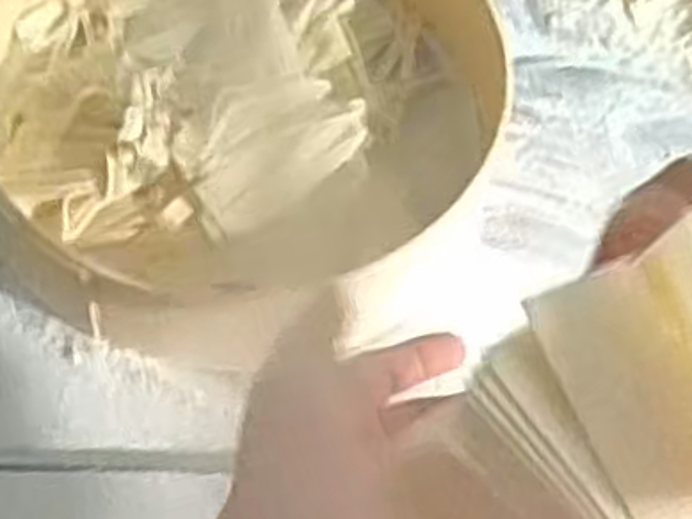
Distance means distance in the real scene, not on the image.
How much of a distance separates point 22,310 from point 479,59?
28.2 cm

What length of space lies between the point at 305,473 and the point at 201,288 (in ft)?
0.82

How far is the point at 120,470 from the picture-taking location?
1.815ft

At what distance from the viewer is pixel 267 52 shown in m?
0.67

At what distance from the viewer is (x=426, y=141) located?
66.6 cm

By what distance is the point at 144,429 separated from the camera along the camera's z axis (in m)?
0.58

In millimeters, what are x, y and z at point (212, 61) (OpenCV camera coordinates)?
(-76, -112, 670)

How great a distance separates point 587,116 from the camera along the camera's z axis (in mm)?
728

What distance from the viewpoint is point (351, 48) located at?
0.69 m

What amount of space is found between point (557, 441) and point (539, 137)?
1.531 ft

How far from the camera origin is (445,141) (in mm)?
669

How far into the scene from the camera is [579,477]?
0.26m

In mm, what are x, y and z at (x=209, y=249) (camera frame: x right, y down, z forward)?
(-72, -5, 616)

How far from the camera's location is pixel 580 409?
0.864ft

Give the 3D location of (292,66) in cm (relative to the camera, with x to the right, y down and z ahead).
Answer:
(-3.1, -10.8, 67.0)

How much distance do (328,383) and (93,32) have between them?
36.9cm
